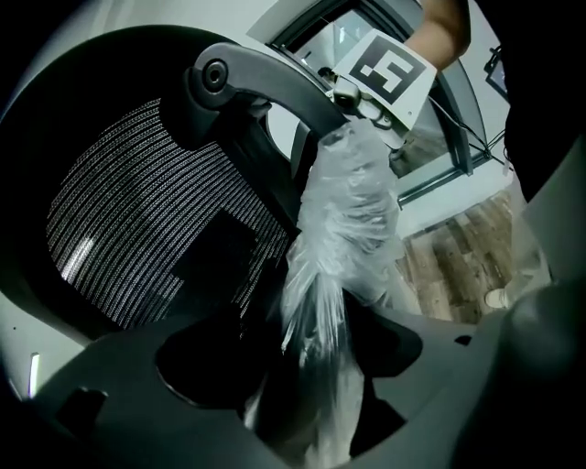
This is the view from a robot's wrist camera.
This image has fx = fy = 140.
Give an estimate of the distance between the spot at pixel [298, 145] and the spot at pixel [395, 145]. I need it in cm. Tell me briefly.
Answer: Close to 11.5 cm.
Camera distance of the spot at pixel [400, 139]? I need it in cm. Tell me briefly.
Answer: Its depth is about 10.0 cm.
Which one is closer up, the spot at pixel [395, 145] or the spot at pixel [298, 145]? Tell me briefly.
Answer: I'd say the spot at pixel [395, 145].
